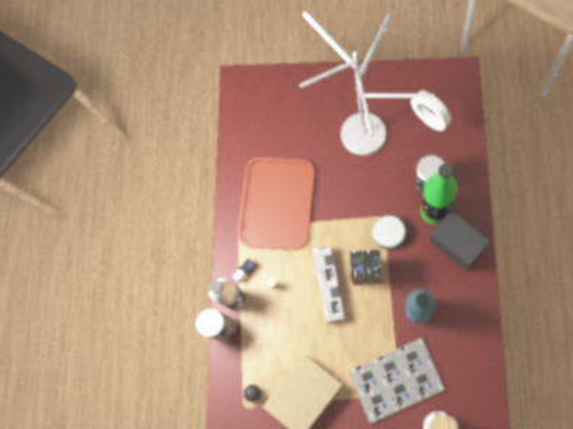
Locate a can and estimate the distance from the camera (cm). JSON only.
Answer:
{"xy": [389, 233], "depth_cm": 153.5}

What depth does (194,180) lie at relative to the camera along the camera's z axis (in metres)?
2.480

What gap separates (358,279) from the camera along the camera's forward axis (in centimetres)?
146.4

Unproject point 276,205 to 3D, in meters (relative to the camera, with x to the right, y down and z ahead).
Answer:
(-0.025, -0.022, 1.641)

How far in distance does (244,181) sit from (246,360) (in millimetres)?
471

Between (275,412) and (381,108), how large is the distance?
0.852 m

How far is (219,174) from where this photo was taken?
169.8 cm

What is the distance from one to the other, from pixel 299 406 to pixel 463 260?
0.530 meters

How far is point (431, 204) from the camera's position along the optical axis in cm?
141.8

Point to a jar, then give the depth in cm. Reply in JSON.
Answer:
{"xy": [441, 428], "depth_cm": 127.9}

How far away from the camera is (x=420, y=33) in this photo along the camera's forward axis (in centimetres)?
251.5

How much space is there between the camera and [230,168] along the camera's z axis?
66.84 inches

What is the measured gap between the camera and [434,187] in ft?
4.455

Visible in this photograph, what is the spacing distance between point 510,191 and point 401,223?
0.923m

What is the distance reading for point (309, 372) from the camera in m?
1.458

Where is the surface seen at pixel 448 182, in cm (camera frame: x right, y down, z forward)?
(36.4, -7.3, 133.6)

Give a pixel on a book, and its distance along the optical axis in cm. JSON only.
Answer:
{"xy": [395, 380], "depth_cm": 145.0}
